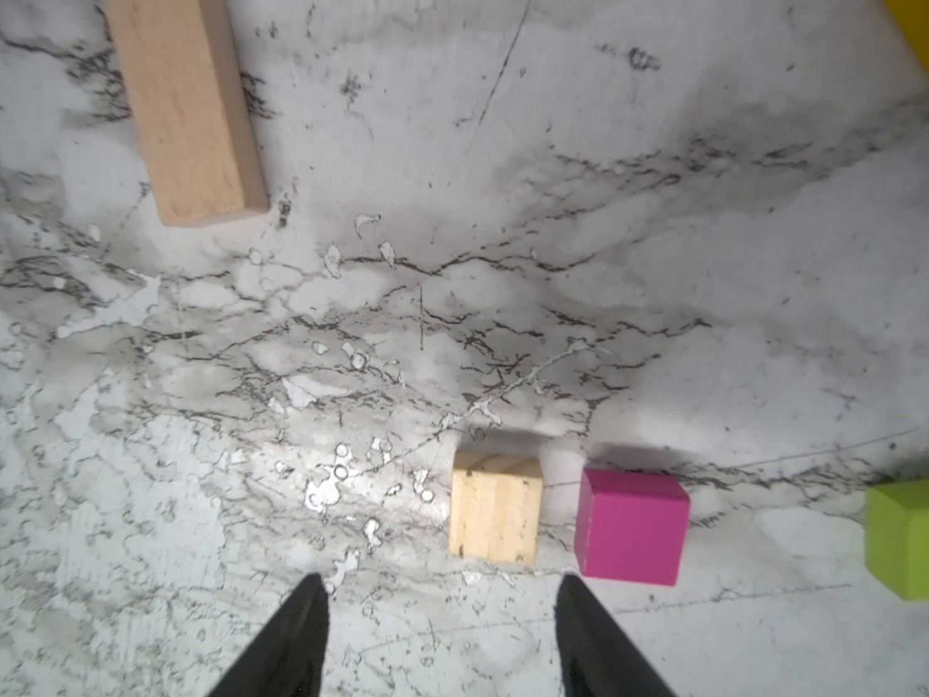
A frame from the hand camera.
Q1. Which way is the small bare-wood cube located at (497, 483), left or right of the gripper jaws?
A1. right

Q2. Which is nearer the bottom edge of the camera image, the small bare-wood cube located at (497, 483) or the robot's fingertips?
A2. the robot's fingertips

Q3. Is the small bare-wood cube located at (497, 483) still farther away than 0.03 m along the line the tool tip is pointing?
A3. yes

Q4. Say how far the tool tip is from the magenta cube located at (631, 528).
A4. 0.070 m

